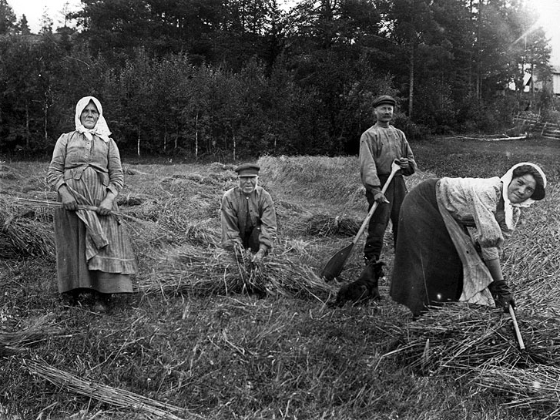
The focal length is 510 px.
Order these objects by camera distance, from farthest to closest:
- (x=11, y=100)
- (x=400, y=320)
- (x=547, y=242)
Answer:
(x=11, y=100), (x=547, y=242), (x=400, y=320)

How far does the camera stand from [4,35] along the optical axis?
1477 cm

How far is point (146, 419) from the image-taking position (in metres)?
2.32

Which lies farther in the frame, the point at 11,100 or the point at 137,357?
the point at 11,100

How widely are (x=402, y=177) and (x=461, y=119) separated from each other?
1734 centimetres

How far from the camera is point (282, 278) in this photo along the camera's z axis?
400 centimetres

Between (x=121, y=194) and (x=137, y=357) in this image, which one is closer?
(x=137, y=357)

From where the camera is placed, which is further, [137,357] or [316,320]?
[316,320]

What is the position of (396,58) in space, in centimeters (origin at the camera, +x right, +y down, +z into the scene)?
(471, -615, 2068)

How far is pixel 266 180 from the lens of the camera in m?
12.9

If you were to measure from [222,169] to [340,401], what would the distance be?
1027cm

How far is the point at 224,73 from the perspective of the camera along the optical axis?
22.0 m

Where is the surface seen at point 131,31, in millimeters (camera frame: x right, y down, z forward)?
(-6666, -8012, 22895)

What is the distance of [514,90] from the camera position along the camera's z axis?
62.0ft

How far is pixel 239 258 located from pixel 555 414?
2.40 meters

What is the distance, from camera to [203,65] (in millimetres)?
19830

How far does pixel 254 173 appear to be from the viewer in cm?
427

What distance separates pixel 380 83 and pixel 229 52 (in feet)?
31.9

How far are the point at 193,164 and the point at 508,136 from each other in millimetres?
9335

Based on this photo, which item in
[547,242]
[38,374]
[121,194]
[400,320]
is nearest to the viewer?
[38,374]

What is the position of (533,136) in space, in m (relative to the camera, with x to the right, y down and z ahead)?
(6.51, -1.88, 13.12)

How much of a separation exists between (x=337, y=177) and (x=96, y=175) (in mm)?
7211

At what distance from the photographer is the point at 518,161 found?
33.1 ft
